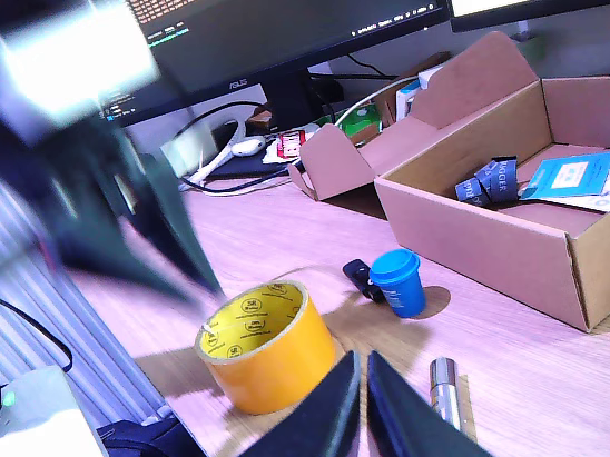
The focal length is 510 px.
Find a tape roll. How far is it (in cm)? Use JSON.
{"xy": [271, 347], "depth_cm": 31.8}
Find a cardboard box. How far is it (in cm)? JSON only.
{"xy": [537, 229], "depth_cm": 27.0}
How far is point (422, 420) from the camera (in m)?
0.09
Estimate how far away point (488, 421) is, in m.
0.27
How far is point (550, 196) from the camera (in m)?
0.42
